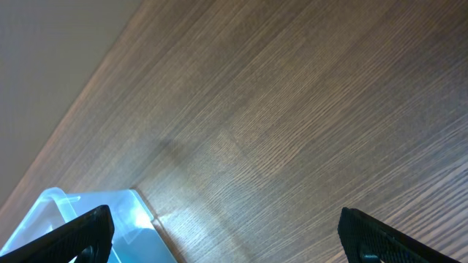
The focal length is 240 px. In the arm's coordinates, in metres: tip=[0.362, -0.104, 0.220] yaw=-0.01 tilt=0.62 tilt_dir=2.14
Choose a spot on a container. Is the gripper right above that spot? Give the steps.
Container: pixel (139, 245)
Going straight down, the gripper lands at: (298, 170)
Offset right in the picture ≈ -0.221 m
Offset up in the picture ≈ -0.112 m
Picture right, in the arm's axes = (cos(yaw), sin(yaw)) = (cos(-0.01), sin(-0.01)) = (1.000, -0.010)
Picture up, in the arm's axes = (-sin(yaw), cos(yaw)) = (0.010, 1.000)
Move = offset right × picture right + offset up × picture up = -0.221 × (1.000, -0.010) + (-0.112) × (0.010, 1.000) = (-0.222, -0.110) m
Target = tip + move = (0.362, -0.104) + (-0.222, -0.110) = (0.140, -0.214) m
Distance to move = √((-0.222)² + (-0.110)²) = 0.248 m
Lined up (within 0.02 m)? 0.248 ≥ 0.02, so no
